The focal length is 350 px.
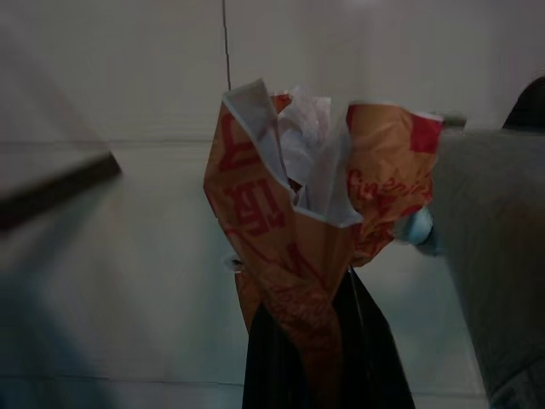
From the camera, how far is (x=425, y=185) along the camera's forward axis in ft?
0.264

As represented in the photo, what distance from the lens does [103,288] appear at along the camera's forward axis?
0.817 metres

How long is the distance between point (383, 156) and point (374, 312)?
1.25 inches

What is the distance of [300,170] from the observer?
0.085m

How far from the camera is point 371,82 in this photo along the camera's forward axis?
587mm

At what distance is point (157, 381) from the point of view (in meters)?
0.871

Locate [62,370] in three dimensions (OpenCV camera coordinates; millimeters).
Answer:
(-548, 426, 875)

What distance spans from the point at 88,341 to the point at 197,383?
0.285m

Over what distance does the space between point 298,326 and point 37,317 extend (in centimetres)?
101.2

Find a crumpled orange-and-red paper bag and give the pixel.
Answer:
(281, 231)

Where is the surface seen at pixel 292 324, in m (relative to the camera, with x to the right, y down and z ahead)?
(0.003, 0.023, 0.065)

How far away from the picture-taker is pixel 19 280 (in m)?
0.825

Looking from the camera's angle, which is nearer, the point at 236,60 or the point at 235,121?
the point at 235,121

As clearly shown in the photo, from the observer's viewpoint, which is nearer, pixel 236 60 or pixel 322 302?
pixel 322 302

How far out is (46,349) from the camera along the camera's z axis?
2.826ft

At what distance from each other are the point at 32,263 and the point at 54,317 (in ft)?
0.465

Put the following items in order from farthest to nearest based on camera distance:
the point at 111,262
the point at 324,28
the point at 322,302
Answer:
1. the point at 111,262
2. the point at 324,28
3. the point at 322,302

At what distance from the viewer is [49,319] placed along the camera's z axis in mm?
843
